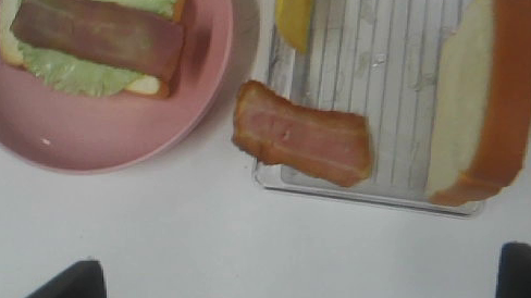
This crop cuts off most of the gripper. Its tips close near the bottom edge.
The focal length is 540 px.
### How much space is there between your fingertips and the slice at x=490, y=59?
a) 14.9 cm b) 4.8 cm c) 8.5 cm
a

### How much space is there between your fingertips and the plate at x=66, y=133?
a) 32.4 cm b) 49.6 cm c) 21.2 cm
a

